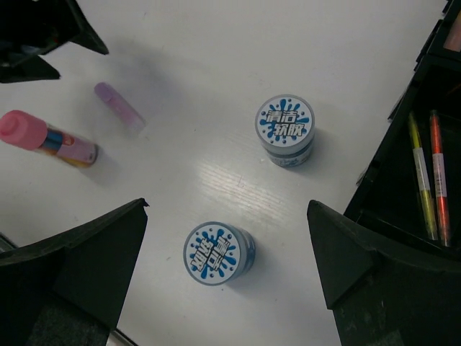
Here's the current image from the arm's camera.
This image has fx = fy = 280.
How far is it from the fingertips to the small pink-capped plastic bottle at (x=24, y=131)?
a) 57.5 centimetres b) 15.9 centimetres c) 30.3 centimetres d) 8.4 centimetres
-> c)
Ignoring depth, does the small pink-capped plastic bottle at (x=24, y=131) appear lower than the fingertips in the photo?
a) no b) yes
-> a)
